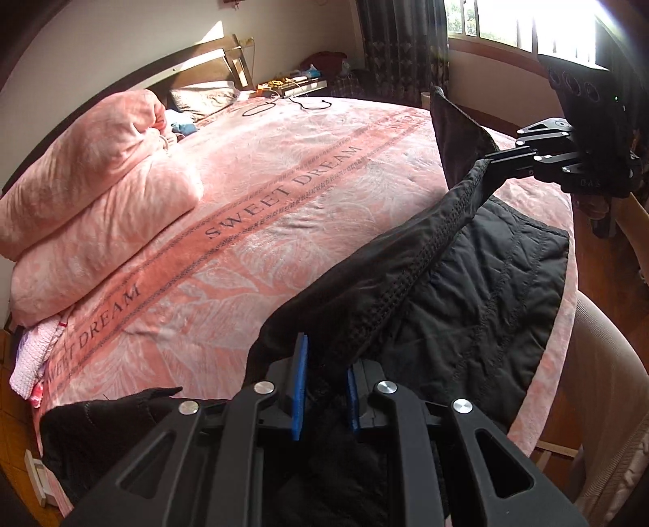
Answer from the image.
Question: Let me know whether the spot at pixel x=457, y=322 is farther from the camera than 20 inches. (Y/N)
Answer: N

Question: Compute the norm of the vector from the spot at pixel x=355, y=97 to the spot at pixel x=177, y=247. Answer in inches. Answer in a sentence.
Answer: It's about 93.7 inches.

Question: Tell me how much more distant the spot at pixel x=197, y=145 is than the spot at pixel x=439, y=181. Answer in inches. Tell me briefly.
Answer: Roughly 15.9 inches.

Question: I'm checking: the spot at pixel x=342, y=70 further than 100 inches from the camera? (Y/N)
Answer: N

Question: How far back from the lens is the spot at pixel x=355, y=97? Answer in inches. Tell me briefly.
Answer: 77.7 inches from the camera.

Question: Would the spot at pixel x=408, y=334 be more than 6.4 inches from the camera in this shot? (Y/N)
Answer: Y

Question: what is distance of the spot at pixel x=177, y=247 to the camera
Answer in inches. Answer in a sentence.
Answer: I'd estimate 16.8 inches.

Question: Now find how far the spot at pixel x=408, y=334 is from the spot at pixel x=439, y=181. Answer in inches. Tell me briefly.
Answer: ~13.5 inches

